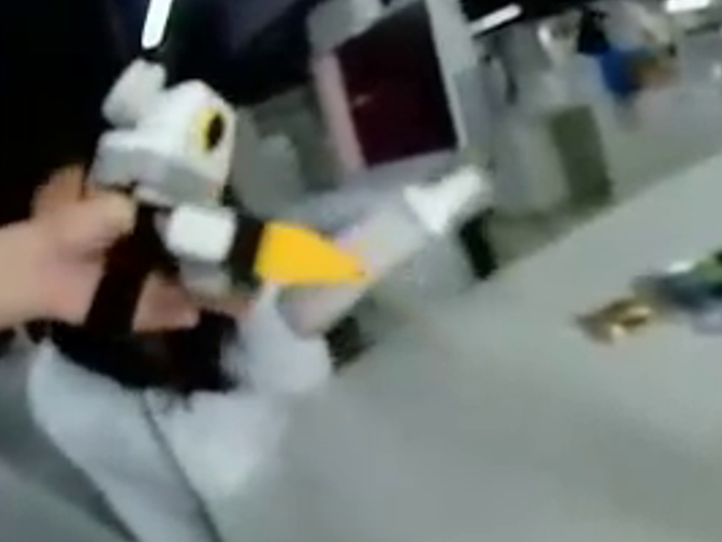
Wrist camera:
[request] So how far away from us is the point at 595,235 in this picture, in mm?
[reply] 698 mm.
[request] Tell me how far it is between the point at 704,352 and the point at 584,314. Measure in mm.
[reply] 145 mm.
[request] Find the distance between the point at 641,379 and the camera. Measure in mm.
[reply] 357 mm.
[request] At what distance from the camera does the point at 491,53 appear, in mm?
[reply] 5033 mm.
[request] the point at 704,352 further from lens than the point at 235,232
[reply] Yep.
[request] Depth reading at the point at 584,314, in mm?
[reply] 489 mm.
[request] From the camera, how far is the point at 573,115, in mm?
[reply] 3317 mm.
